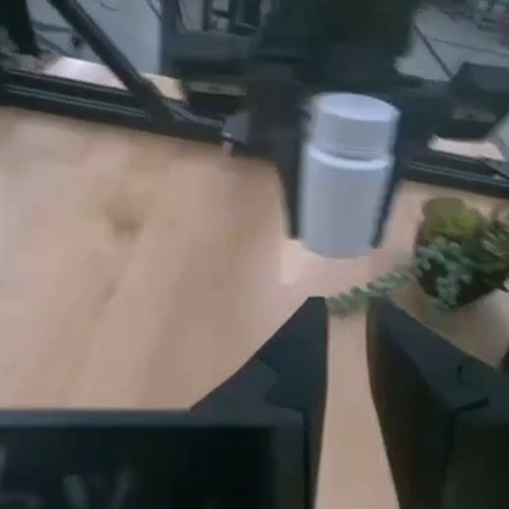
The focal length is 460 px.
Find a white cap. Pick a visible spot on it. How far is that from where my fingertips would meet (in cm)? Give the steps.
Where the fingertips would meet: pixel (347, 333), depth ≈ 10.9 cm
White cap: pixel (354, 119), depth ≈ 18.0 cm
Ahead = object depth − fingertip depth = 18.0 − 10.9 = 7.1 cm
Right of the fingertips ≈ 1.0 cm
Down from the fingertips ≈ -7.2 cm
Total distance = √(ahead² + right² + down²) = √(7.1² + 1.0² + (-7.2)²) = 10.2 cm
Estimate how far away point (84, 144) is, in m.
0.55
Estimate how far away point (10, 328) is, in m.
0.34
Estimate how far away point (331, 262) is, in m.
0.48
